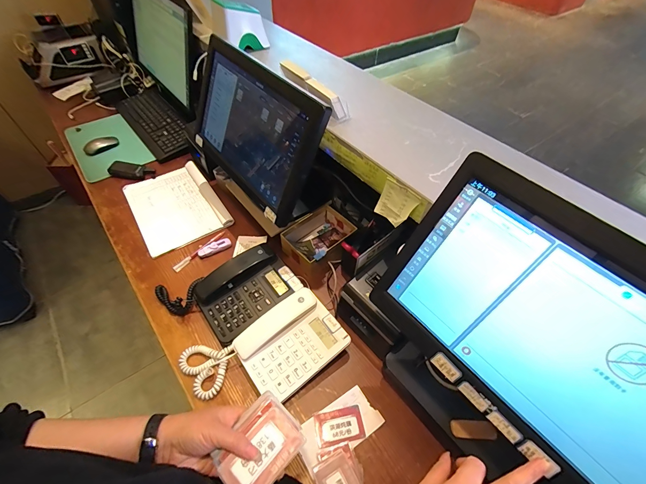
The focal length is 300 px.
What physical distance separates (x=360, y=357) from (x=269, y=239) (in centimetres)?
36.8

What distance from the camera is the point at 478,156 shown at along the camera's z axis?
35.8 cm

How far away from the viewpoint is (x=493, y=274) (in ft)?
1.18

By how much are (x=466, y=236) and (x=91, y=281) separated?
1.98 metres

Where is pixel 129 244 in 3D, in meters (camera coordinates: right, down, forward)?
(-0.513, 0.006, 0.806)

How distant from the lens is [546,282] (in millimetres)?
327

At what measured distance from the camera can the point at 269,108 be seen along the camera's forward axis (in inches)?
23.31

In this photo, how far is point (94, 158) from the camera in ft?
3.53

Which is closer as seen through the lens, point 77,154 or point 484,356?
point 484,356

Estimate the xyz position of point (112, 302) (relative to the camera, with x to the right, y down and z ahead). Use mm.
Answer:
(-1079, 309, 1557)

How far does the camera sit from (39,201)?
2146 millimetres

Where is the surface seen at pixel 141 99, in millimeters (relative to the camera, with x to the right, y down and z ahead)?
(-764, -602, 1277)

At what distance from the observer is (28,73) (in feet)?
4.89

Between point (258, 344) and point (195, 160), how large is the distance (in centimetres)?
67.1

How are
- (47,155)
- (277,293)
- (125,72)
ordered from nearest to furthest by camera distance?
(277,293)
(125,72)
(47,155)

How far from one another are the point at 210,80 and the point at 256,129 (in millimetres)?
214

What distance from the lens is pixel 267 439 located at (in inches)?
14.45

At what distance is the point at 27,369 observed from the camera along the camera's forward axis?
1435 millimetres

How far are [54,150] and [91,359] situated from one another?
1.31 meters

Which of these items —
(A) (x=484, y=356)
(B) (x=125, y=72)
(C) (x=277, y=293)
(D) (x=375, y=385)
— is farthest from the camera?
(B) (x=125, y=72)

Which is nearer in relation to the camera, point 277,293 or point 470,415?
point 470,415

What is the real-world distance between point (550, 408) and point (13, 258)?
6.903ft

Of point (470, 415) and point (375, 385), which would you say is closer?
point (470, 415)
